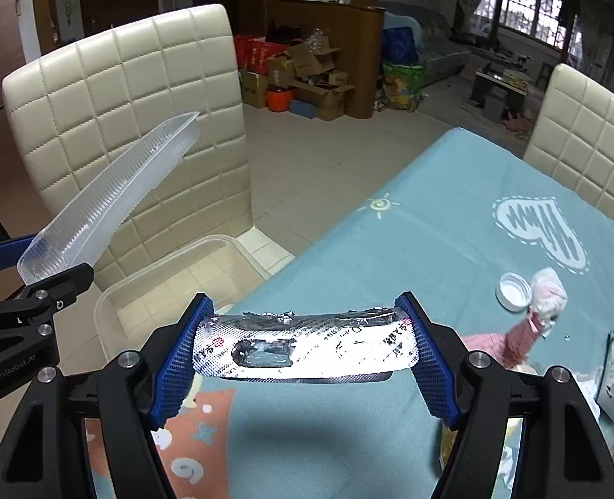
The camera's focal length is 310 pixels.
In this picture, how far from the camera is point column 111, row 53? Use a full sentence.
As far as I can tell, point column 111, row 53 is 30.9 cm from the camera.
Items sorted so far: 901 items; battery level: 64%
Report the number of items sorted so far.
901 items
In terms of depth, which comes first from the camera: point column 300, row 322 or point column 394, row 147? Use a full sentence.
Depth-wise, of point column 300, row 322 and point column 394, row 147, the nearer is point column 300, row 322.
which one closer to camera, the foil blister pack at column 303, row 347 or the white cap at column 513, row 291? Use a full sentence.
Looking at the foil blister pack at column 303, row 347 and the white cap at column 513, row 291, what sits nearer the lens is the foil blister pack.
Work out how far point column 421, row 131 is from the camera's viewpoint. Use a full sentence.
The estimated depth of point column 421, row 131 from the camera is 206.9 cm.
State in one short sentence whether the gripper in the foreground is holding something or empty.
The gripper is holding a silvery foil item.
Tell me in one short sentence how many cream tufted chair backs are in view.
There are two cream tufted chair backs in view.
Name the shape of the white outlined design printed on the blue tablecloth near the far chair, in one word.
Heart
